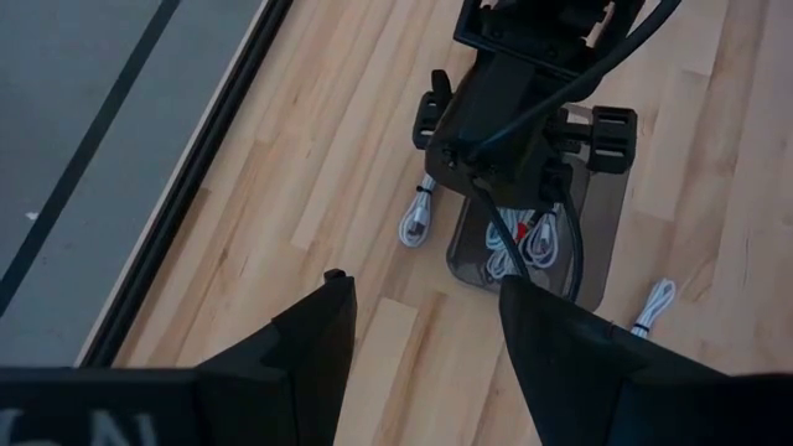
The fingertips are 33.0 cm off the table.
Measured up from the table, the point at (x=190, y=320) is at 0.0 cm.
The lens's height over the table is 44.1 cm.
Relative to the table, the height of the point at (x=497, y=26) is 25.0 cm.
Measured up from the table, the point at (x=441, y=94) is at 11.9 cm.
